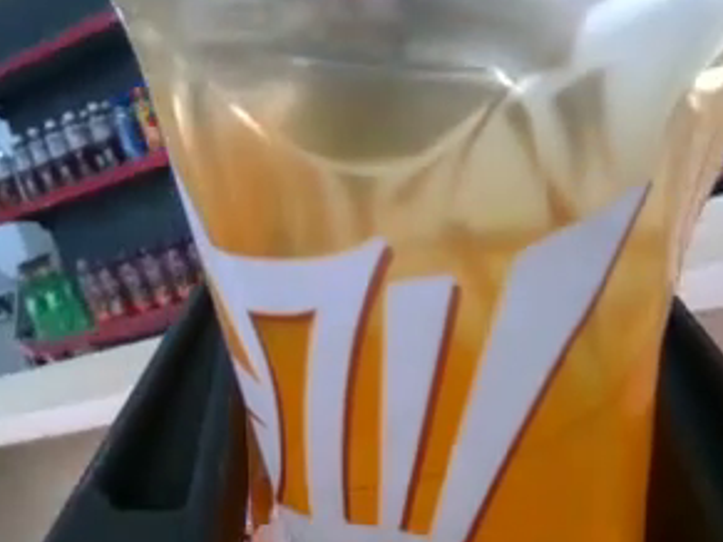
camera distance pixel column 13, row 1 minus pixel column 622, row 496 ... 2261 mm
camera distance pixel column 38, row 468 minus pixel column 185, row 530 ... 626 mm
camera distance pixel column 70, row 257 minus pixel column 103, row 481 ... 2332 mm
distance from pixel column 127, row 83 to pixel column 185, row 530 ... 2277 mm
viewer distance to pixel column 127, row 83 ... 2203 mm
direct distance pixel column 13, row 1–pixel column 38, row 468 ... 2028 mm
